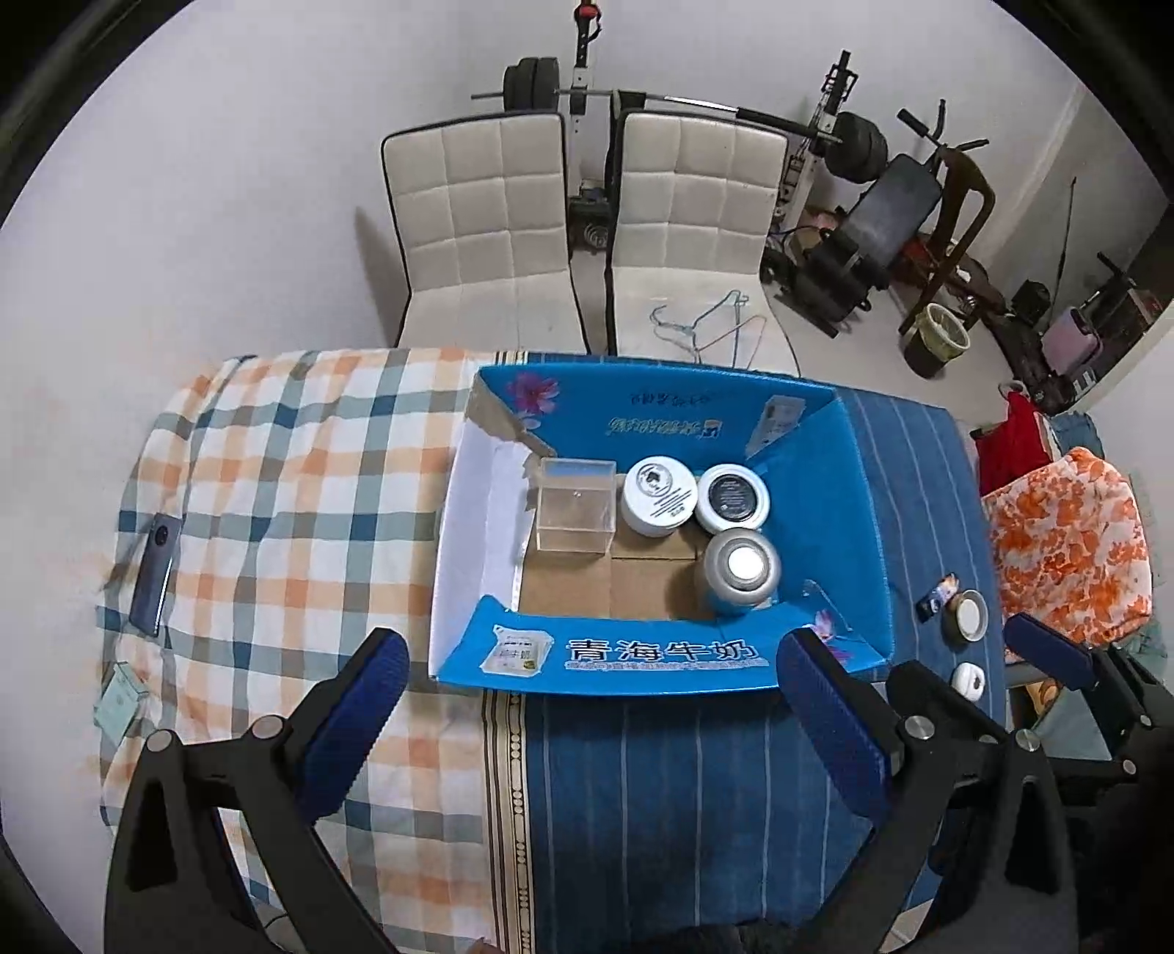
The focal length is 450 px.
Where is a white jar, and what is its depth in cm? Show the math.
Position in the image: (658, 493)
Opposite edges: (658, 456), (658, 536)
Size in the image = 536 - 456 = 80 px
Real size ≈ 7.4 cm
Distance = focal length · real size / size in the image = 450 · 7.4 / 80 = 41.6 cm
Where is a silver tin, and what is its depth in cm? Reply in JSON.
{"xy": [741, 572], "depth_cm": 35.2}
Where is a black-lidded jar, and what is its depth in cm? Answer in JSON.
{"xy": [733, 497], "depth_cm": 40.6}
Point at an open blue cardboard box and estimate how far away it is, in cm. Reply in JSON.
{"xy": [660, 664], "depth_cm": 31.0}
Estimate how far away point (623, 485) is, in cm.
43.7
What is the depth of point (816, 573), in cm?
36.1
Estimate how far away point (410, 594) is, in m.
0.394
